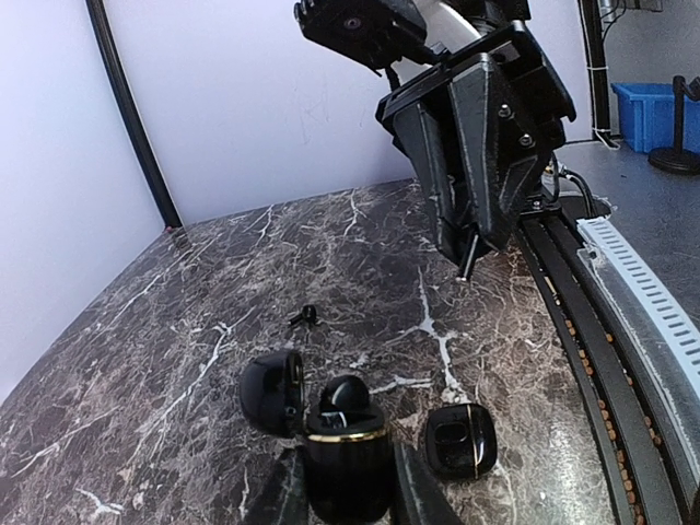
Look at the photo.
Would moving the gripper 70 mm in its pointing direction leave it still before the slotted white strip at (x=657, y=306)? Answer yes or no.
yes
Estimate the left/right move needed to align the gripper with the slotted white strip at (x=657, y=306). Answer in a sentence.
The side-to-side move that centers the gripper on the slotted white strip at (x=657, y=306) is 275 mm right.
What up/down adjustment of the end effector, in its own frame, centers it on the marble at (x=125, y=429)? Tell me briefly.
It's 181 mm down in the gripper's frame.
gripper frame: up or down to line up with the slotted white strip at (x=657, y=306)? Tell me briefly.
It's down.
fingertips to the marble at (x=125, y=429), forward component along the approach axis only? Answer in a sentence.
Counting only the direction the gripper points, the marble at (x=125, y=429) is ahead of the jaw tips by 144 mm.
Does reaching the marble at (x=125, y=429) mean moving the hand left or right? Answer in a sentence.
To center on the marble at (x=125, y=429), the arm must translate left.
